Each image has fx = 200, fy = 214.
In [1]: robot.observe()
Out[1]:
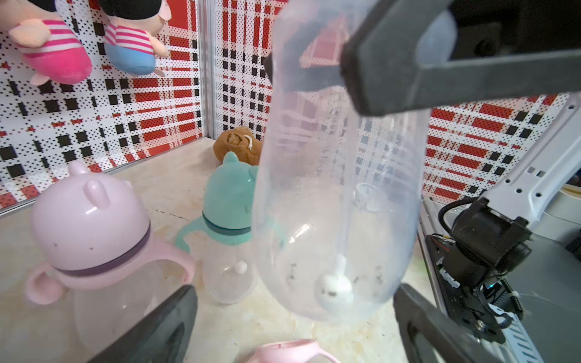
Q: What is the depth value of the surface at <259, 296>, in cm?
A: 29 centimetres.
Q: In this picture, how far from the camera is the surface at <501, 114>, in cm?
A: 51 centimetres.
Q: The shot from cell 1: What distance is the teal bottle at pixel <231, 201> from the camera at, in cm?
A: 21 centimetres.
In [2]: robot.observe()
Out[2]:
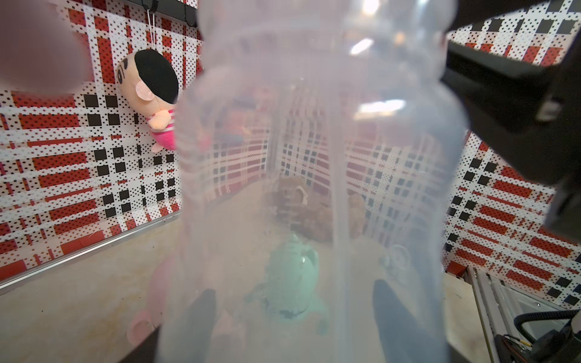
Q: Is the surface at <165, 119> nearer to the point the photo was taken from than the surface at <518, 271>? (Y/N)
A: Y.
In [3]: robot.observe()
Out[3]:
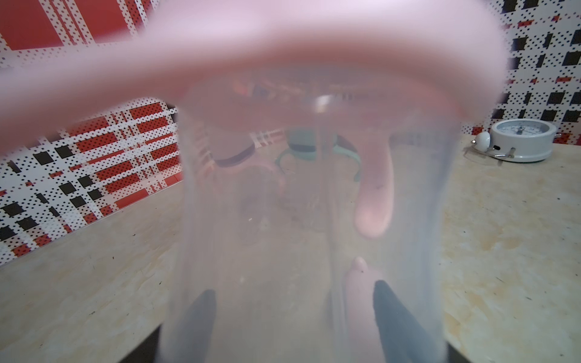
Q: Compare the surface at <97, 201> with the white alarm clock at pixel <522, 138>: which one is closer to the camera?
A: The white alarm clock at pixel <522, 138>.
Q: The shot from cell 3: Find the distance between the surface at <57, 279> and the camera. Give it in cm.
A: 31 centimetres.
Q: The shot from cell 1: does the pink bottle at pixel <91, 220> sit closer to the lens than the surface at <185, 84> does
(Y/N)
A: Y.
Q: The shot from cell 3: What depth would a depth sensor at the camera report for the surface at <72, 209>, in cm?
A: 45 centimetres.
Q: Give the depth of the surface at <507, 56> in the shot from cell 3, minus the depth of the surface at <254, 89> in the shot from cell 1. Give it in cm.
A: -26 centimetres.
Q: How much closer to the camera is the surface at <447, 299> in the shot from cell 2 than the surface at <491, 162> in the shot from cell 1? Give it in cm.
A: 10 centimetres.
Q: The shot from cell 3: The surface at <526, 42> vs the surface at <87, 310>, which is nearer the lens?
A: The surface at <87, 310>.
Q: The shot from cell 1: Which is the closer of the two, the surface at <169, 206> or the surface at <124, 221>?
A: The surface at <124, 221>.
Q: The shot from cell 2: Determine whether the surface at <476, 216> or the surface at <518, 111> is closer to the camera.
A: The surface at <518, 111>.
